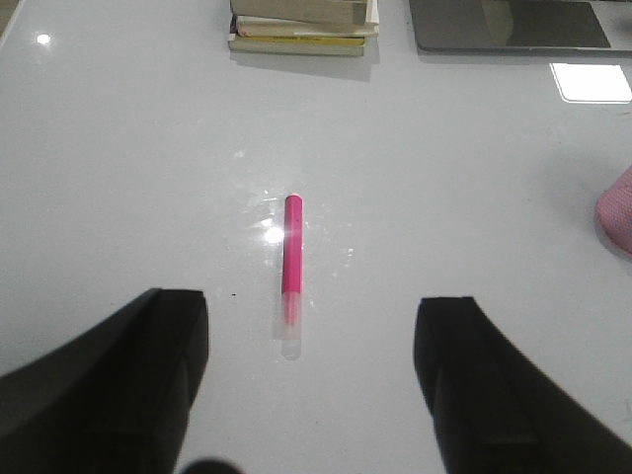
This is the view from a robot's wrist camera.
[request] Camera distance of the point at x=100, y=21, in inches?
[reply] 22.6 in
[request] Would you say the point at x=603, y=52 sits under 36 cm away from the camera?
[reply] no
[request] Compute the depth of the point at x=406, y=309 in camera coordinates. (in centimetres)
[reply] 39.2 cm
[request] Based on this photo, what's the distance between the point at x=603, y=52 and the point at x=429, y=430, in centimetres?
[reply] 46.9 cm
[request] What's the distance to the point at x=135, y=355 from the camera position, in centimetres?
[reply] 8.9 cm
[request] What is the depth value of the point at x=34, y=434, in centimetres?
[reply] 6.5 cm
